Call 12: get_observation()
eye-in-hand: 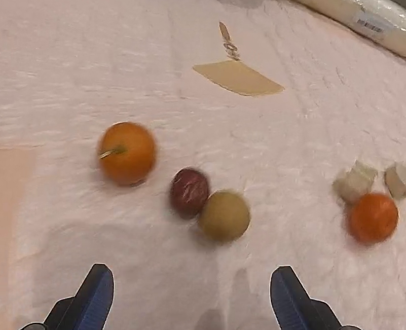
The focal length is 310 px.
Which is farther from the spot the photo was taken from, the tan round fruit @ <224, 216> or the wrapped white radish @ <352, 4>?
For the tan round fruit @ <224, 216> versus the wrapped white radish @ <352, 4>, the deeper object is the wrapped white radish.

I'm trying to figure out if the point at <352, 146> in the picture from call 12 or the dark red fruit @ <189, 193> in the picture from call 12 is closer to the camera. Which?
Comparing how far the point at <352, 146> in the picture from call 12 and the dark red fruit @ <189, 193> in the picture from call 12 are from the camera, the nearer is the dark red fruit @ <189, 193> in the picture from call 12.

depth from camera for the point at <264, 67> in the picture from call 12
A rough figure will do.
From the lens, the point at <264, 67> in the picture from call 12 is about 11 inches away.

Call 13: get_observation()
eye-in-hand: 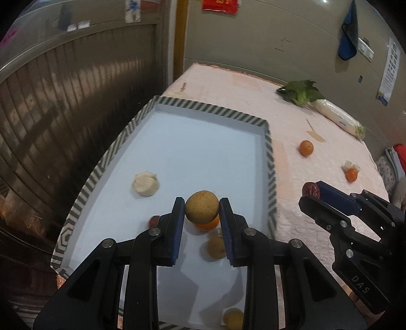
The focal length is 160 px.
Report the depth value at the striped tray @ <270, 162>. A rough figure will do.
From the lens, the striped tray @ <270, 162> is about 8 inches away.

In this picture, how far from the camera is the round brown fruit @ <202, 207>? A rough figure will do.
In this image, the depth of the round brown fruit @ <202, 207> is roughly 4 inches.

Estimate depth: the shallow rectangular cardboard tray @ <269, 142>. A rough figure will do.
The range from the camera to the shallow rectangular cardboard tray @ <269, 142> is 9 inches.

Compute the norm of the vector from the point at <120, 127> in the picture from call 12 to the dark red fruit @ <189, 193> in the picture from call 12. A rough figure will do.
As the crow flies, the point at <120, 127> in the picture from call 12 to the dark red fruit @ <189, 193> in the picture from call 12 is 2 inches.

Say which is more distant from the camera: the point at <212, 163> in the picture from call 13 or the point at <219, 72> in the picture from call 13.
Seen from the camera, of the point at <212, 163> in the picture from call 13 and the point at <219, 72> in the picture from call 13 the further one is the point at <219, 72> in the picture from call 13.

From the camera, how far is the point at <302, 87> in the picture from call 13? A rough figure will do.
The camera is separated from the point at <302, 87> in the picture from call 13 by 15 inches.

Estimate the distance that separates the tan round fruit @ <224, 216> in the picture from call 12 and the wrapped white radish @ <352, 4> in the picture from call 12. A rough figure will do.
The segment joining the tan round fruit @ <224, 216> in the picture from call 12 and the wrapped white radish @ <352, 4> in the picture from call 12 has a length of 14 inches.

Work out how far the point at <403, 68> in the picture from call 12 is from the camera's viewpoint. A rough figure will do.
The camera sees the point at <403, 68> in the picture from call 12 at a depth of 15 inches.

